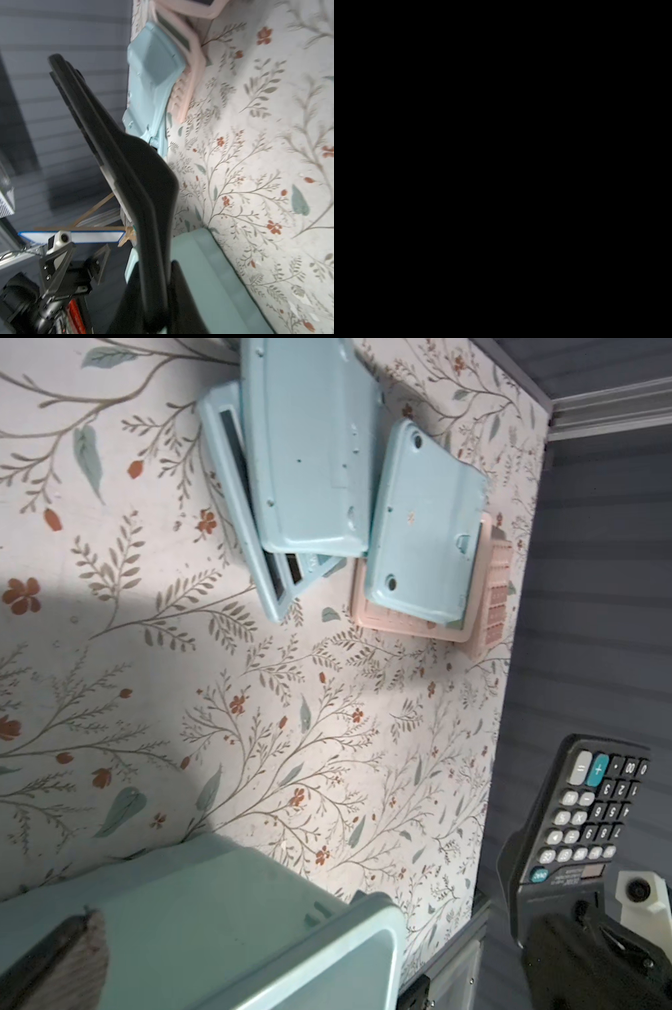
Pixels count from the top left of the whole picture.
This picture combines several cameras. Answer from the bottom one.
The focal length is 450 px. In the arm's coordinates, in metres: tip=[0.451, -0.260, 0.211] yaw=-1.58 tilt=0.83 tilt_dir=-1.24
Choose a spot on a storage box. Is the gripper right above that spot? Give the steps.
Storage box: at (225, 920)
Going straight down, the gripper lands at: (36, 731)
Gap right in the picture ≈ 0.043 m
Gap up in the picture ≈ -0.074 m
Picture right, in the arm's axes = (cos(yaw), sin(yaw)) = (cos(-1.58), sin(-1.58)) = (-0.009, -1.000)
Picture up, in the arm's axes = (-sin(yaw), cos(yaw)) = (1.000, -0.009)
Move = gap right * picture right + gap up * picture up = 0.043 * (-0.009, -1.000) + (-0.074) * (1.000, -0.009) = (-0.074, -0.042) m
Target = tip + move = (0.451, -0.260) + (-0.074, -0.042) = (0.377, -0.302) m
Distance to move = sqrt((-0.074)^2 + (-0.042)^2) = 0.085 m
Lined up (within 0.02 m)? 0.085 >= 0.02, so no
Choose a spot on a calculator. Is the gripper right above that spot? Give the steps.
Calculator: at (582, 811)
Going straight down, the gripper lands at: (36, 731)
Gap right in the picture ≈ 0.289 m
Gap up in the picture ≈ -0.084 m
Picture right, in the arm's axes = (cos(yaw), sin(yaw)) = (cos(-1.58), sin(-1.58)) = (-0.009, -1.000)
Picture up, in the arm's axes = (-sin(yaw), cos(yaw)) = (1.000, -0.009)
Move = gap right * picture right + gap up * picture up = 0.289 * (-0.009, -1.000) + (-0.084) * (1.000, -0.009) = (-0.087, -0.288) m
Target = tip + move = (0.451, -0.260) + (-0.087, -0.288) = (0.364, -0.548) m
Distance to move = sqrt((-0.087)^2 + (-0.288)^2) = 0.301 m
Lined up (within 0.02 m)? 0.301 >= 0.02, so no
